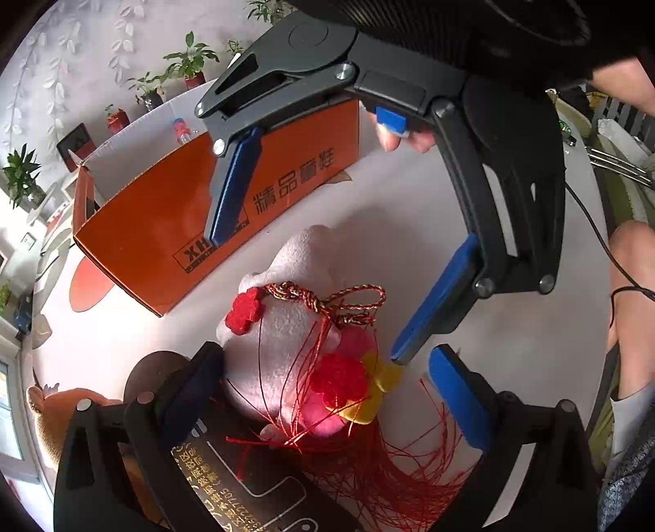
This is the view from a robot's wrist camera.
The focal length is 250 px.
Q1. depth check: pixel column 255, row 218 vs pixel column 204, row 161, which is farther
A1. Pixel column 255, row 218.

Q2. Please identify which of pixel column 497, row 379 and pixel column 297, row 197 is nearest the camera.
A2. Pixel column 497, row 379.

Q3. Please compute the straight-line distance between pixel column 292, row 213 and pixel column 297, row 197.
A3. 0.7 inches.

Q4. Compute the depth of pixel column 292, row 213 in camera coordinates.
A4. 9.1 inches.

Q5. Going by depth from the camera, is pixel column 156, row 422 the nearer one relative to pixel column 139, row 323? (yes/no)
A5. Yes.

Q6. Find the real distance, not the image one, between pixel column 255, row 218 and pixel column 497, row 379.
A6. 9.2 inches.

